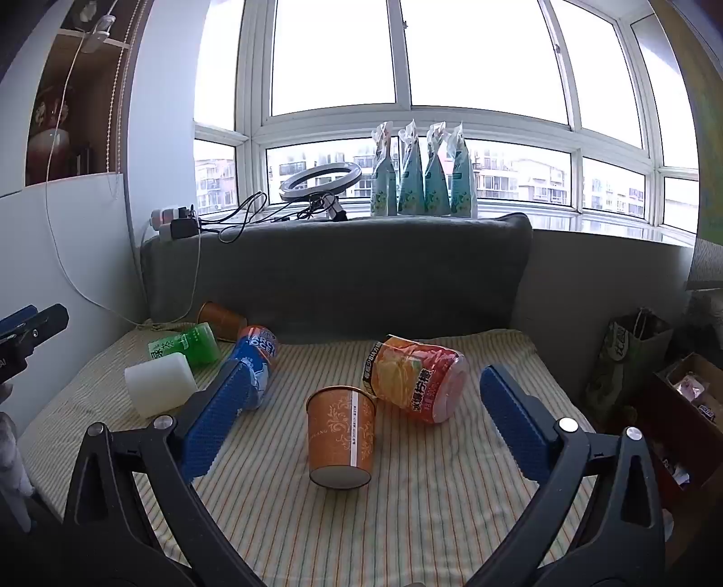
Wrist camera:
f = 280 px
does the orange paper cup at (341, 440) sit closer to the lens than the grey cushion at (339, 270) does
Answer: Yep
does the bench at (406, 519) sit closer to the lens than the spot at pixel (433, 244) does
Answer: Yep
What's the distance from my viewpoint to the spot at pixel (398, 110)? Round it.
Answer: I'd estimate 102 centimeters.
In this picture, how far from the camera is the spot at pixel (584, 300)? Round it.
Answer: 44 centimeters.
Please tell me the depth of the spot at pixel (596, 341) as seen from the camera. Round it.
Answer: 47 centimeters from the camera.
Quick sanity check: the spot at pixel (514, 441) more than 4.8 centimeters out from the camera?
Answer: Yep
